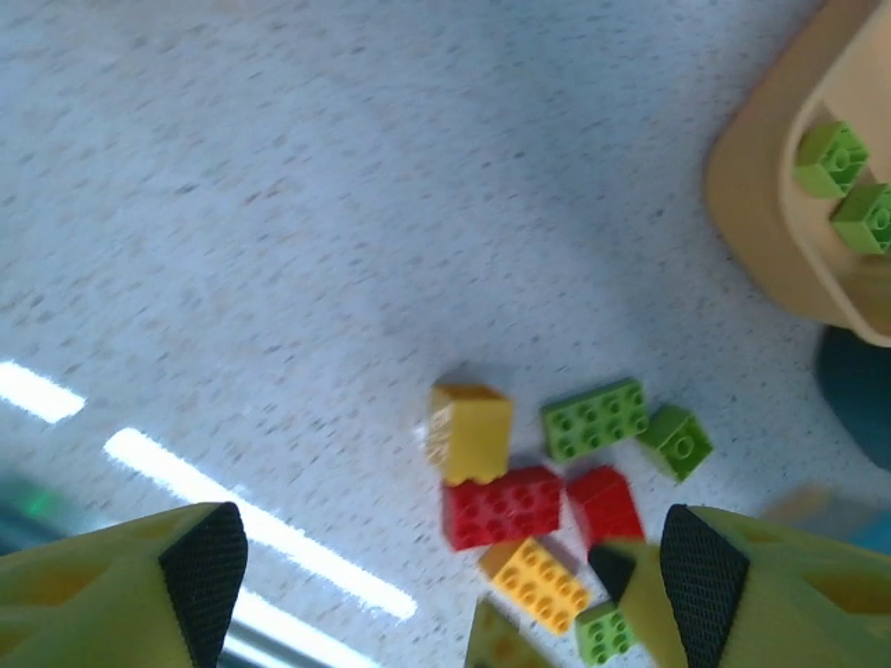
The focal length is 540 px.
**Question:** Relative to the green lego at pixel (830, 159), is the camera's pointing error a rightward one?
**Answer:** no

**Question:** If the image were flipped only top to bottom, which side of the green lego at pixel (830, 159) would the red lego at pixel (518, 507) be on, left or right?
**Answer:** left

